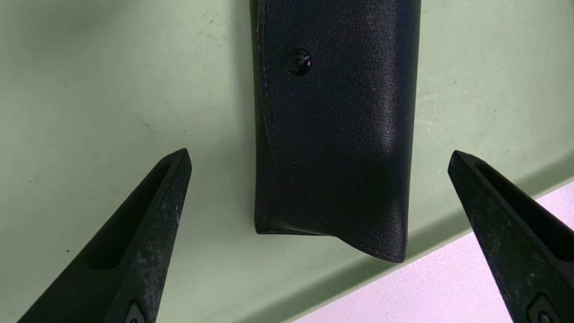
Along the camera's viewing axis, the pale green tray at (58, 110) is 6.6 in out.
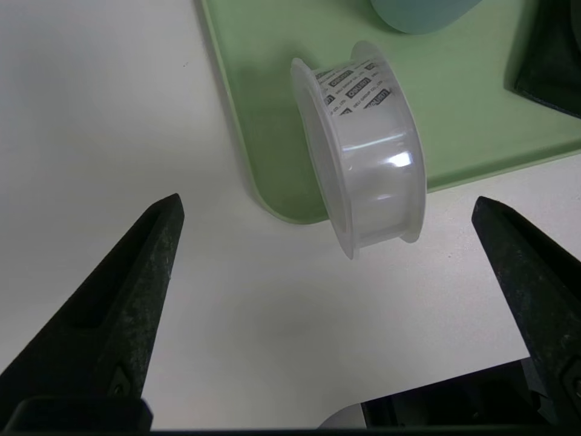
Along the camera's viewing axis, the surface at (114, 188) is 10.2 in out.
